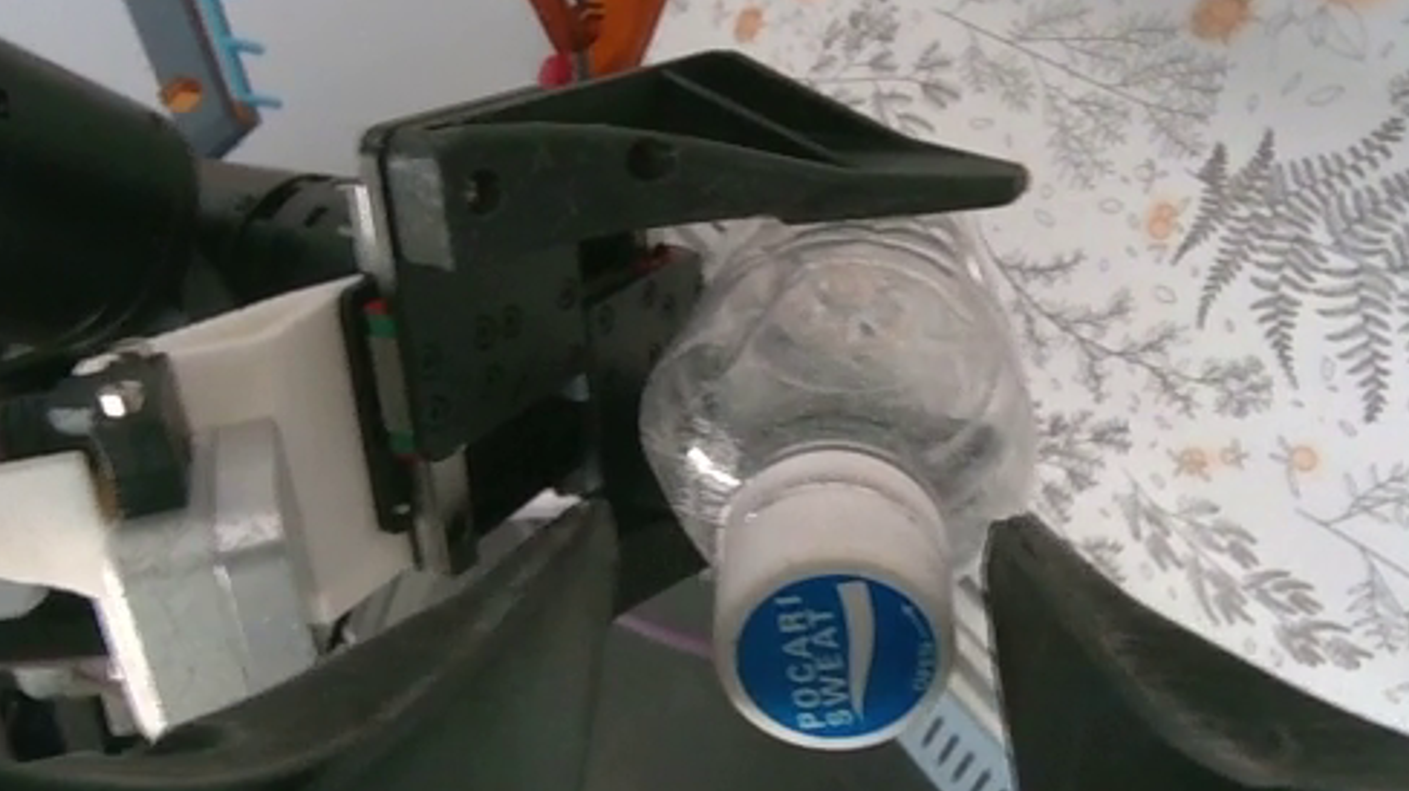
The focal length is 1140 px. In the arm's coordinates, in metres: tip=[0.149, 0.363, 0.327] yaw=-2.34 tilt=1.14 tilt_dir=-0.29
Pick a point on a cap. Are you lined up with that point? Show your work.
Cap: at (832, 584)
Where the gripper would land, going straight down: (827, 529)
Offset right in the image ≈ 0.002 m
Offset up in the image ≈ -0.008 m
Image right, in the arm's axes = (cos(yaw), sin(yaw)) = (cos(-2.34), sin(-2.34)) = (-0.696, -0.718)
Image up, in the arm's axes = (-sin(yaw), cos(yaw)) = (0.718, -0.696)
Move = offset right · image right + offset up · image up = 0.002 · (-0.696, -0.718) + (-0.008) · (0.718, -0.696) = (-0.007, 0.004) m
Goal = tip + move = (0.149, 0.363) + (-0.007, 0.004) = (0.142, 0.367) m
Length of the move = √((-0.007)² + 0.004²) = 0.008 m
Lined up (within 0.02 m)? 0.008 < 0.02, so yes
